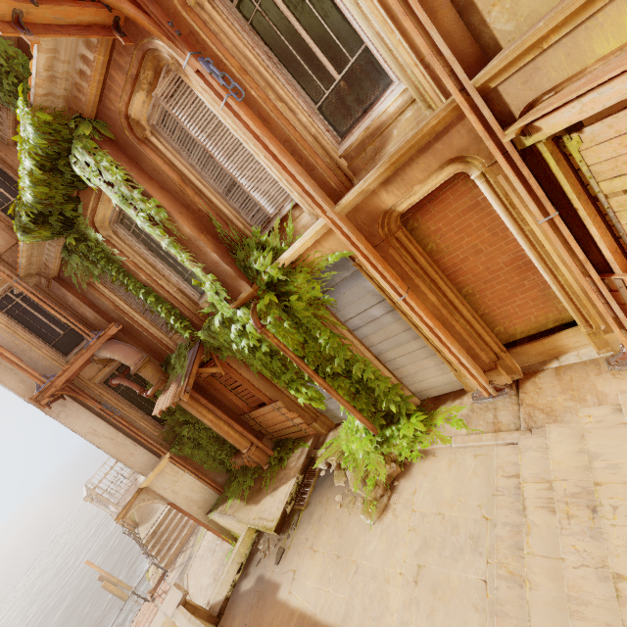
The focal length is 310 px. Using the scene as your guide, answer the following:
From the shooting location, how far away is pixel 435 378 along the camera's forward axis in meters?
6.85

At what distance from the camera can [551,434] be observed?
4.34 meters

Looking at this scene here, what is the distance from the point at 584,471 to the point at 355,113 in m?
5.53

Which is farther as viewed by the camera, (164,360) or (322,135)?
(164,360)

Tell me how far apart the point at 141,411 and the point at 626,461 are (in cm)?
1214

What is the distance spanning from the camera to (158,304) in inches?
315

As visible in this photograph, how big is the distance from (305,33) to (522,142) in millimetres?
3074

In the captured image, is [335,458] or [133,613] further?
[133,613]

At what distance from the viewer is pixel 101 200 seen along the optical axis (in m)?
6.71

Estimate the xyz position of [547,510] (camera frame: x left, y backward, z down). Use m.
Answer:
(-2.95, -3.96, 2.49)

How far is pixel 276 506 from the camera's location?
329 inches

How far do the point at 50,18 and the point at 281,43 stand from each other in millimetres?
2679

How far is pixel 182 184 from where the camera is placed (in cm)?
571

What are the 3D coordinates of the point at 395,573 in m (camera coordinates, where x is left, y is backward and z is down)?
(-1.34, -5.12, 4.25)

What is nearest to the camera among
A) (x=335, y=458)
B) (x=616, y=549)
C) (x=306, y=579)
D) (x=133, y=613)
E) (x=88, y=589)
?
(x=616, y=549)

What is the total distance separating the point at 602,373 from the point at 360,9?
611 centimetres

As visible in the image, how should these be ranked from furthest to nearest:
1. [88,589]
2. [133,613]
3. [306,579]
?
[88,589] → [133,613] → [306,579]

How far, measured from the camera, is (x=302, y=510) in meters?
7.80

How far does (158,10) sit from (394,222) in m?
4.22

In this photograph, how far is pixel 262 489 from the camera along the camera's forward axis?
9.45m

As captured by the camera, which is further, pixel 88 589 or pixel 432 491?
pixel 88 589

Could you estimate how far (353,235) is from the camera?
16.0 feet

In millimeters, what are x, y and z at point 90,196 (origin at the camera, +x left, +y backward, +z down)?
(4716, -6633, -2477)
